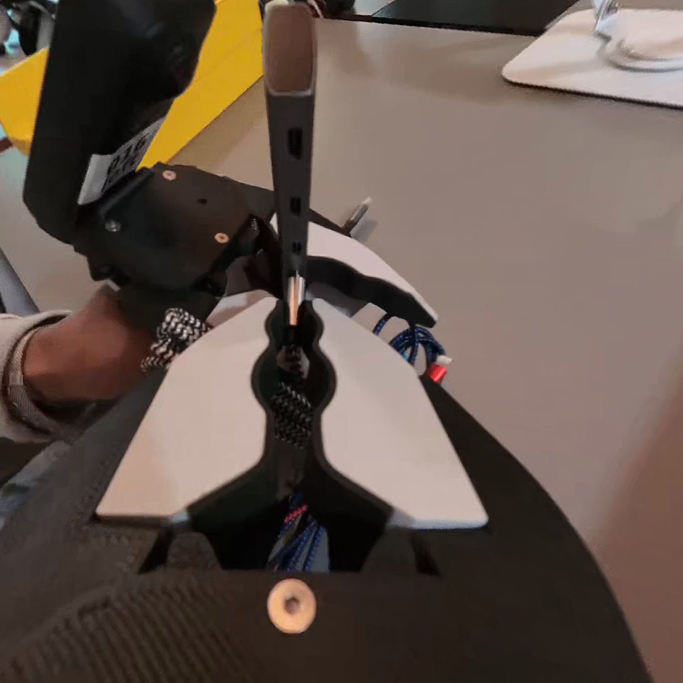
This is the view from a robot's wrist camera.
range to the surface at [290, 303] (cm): 13.3
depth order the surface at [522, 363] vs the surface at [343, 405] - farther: surface at [522, 363]
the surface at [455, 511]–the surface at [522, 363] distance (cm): 19.0
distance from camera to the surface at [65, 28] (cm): 9.1
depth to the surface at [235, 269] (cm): 19.4
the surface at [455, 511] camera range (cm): 7.0
